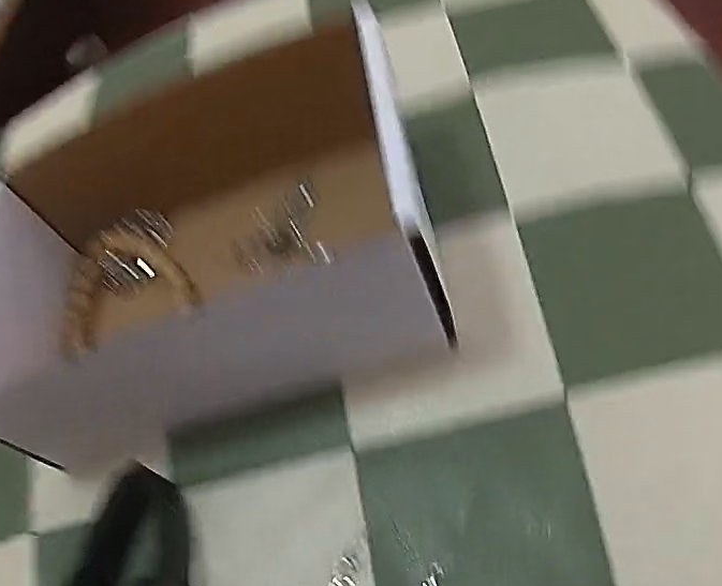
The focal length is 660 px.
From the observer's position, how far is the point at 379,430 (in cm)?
21.8

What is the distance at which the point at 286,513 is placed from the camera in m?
0.213

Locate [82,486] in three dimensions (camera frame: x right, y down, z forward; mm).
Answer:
(-116, 71, 245)

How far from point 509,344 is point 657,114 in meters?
0.128

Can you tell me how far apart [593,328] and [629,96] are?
0.120m

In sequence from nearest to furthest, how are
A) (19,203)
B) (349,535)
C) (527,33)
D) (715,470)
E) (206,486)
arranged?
(715,470), (349,535), (206,486), (19,203), (527,33)

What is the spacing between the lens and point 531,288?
0.753 feet

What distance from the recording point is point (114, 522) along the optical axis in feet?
0.708

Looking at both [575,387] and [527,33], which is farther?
[527,33]

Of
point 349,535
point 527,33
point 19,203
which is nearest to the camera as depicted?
point 349,535

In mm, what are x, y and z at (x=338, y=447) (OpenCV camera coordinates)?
(-8, 52, 219)

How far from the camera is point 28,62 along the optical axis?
56.85 inches

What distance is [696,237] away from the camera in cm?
22.2

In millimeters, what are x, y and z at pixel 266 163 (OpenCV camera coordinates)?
(-42, -58, 289)

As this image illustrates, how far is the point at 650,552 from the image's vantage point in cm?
17.1

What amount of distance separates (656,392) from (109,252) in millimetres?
243

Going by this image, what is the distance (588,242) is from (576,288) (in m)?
0.021

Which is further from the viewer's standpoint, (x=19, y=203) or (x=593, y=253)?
(x=19, y=203)

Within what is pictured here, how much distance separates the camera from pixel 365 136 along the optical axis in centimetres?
28.5

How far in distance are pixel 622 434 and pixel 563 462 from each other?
0.021 metres

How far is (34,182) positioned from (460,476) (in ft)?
0.726

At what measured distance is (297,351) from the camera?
8.33 inches

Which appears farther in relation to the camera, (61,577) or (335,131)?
(335,131)
